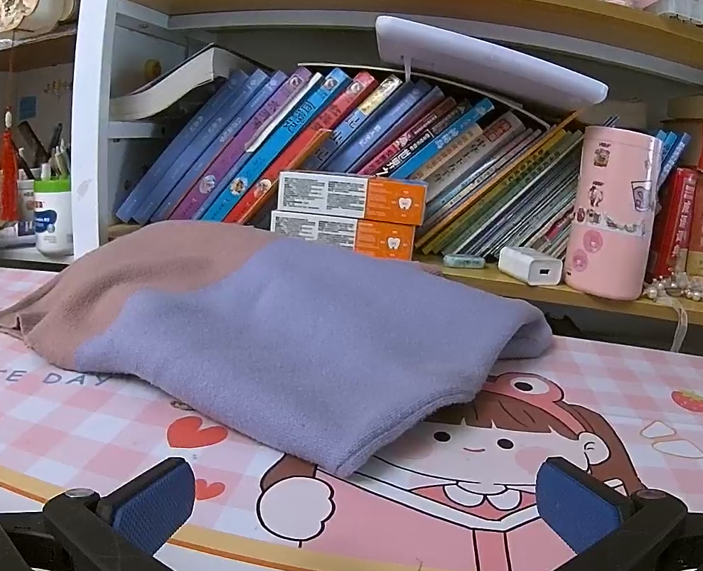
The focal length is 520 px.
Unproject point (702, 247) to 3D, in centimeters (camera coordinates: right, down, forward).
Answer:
(44.7, -5.8, 57.2)

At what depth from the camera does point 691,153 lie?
539 mm

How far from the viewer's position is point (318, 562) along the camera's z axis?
19.0 centimetres

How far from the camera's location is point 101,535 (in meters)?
0.066

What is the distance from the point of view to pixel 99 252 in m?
0.457

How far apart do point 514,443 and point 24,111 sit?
1.014 m

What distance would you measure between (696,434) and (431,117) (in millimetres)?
399

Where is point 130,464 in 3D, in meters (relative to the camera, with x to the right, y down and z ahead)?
(-0.112, 0.088, 0.240)

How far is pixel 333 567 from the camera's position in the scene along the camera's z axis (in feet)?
0.619

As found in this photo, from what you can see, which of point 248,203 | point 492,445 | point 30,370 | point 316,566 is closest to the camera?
point 316,566

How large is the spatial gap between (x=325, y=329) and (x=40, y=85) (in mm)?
860

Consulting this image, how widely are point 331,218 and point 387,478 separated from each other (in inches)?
12.76

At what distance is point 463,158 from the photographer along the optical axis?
0.558 m

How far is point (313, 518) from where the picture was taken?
217mm

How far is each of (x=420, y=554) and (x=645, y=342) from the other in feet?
1.393

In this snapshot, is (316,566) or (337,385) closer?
(316,566)

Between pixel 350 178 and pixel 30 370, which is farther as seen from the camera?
pixel 350 178

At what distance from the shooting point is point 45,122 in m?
0.842

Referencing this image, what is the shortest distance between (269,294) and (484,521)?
0.218 meters

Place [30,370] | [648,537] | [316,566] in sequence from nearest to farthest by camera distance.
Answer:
[648,537] → [316,566] → [30,370]

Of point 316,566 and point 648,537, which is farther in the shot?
point 316,566

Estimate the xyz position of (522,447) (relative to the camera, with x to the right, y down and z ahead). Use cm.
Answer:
(9.9, 9.2, 28.5)

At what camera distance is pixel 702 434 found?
0.996 feet
